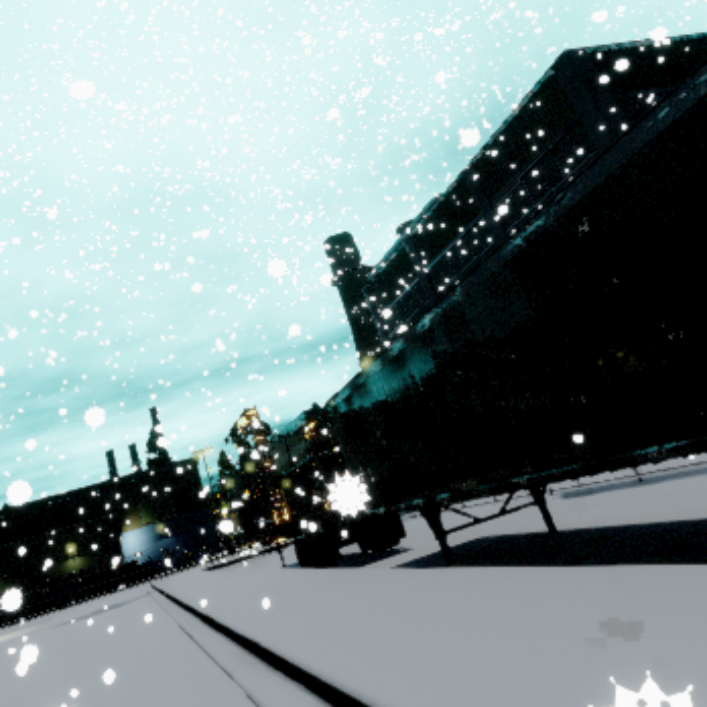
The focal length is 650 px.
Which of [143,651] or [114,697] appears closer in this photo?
[114,697]

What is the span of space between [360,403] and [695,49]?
985 inches

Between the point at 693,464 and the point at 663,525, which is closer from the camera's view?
the point at 663,525

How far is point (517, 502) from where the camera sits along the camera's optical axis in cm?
1974

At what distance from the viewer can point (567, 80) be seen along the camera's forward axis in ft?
88.4

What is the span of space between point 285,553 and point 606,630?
113ft

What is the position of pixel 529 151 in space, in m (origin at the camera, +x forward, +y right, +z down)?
(30.29, 7.63, -9.37)

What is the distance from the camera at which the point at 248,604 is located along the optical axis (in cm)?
1253

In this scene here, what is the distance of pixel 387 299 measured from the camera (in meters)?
46.3

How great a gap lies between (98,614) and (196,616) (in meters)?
18.2

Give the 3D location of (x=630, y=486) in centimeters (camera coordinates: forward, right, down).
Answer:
(1614, 588, 276)

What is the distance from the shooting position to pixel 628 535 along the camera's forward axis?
1122 cm

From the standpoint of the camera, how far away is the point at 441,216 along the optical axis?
37.7 meters

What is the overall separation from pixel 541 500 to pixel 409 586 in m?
5.66

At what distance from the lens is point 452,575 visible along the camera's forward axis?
8.77 meters

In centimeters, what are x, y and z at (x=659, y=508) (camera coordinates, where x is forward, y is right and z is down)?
(1309, 521, 261)

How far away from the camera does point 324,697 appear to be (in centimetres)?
559

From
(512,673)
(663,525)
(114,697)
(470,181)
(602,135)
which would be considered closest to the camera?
(512,673)

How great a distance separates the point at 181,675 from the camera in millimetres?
8975

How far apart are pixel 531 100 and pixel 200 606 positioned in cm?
2487

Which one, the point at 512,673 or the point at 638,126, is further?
the point at 638,126

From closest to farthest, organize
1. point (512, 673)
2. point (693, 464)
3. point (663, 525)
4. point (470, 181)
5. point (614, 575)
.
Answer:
1. point (512, 673)
2. point (614, 575)
3. point (663, 525)
4. point (693, 464)
5. point (470, 181)

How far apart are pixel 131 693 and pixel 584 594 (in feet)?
20.0
